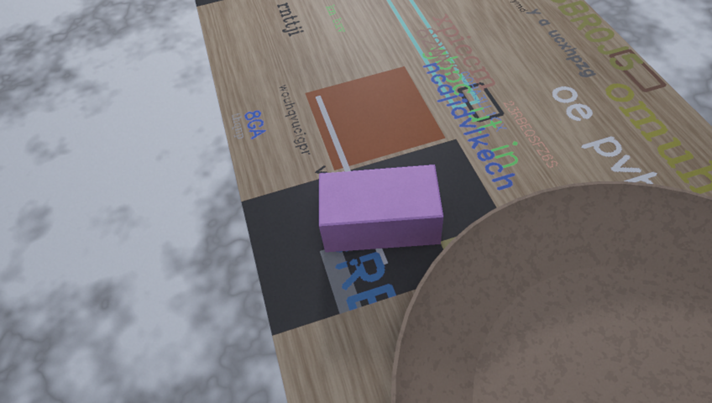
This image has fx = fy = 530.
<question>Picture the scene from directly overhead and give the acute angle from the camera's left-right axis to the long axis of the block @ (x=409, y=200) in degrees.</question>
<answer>2°</answer>
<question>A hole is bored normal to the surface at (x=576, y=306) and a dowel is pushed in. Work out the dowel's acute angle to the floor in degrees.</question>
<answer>90°</answer>
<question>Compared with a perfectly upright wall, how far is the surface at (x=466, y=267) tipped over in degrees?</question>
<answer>52°</answer>
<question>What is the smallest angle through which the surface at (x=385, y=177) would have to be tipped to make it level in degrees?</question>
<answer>0°</answer>
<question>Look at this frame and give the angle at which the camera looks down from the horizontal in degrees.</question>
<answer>54°</answer>
